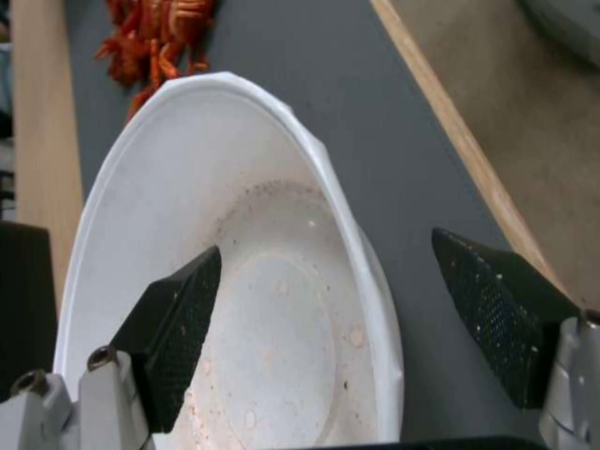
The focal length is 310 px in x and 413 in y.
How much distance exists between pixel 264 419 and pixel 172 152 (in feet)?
0.549

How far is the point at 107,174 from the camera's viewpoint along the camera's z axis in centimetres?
20.8

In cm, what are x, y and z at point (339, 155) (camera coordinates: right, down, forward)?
(3.2, -4.1, 24.6)

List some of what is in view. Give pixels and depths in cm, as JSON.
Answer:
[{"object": "grey mat", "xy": [369, 112], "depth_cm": 23.6}]

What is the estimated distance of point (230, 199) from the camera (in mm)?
247

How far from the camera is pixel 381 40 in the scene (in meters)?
0.241

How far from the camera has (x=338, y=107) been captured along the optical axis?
10.03 inches

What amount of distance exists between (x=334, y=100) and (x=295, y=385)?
17.4cm

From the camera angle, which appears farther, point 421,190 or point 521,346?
point 421,190

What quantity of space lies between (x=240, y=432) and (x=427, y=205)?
7.75 inches

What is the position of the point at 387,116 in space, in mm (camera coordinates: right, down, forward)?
(66, -60, 227)

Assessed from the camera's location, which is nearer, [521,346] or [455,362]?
[521,346]

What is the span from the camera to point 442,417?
0.171 meters

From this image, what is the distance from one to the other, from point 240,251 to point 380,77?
154 mm

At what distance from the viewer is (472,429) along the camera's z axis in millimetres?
160

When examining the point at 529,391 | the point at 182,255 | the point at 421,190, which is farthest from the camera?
the point at 182,255

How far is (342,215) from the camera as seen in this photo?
0.418 feet

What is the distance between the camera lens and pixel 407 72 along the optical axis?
0.732 ft
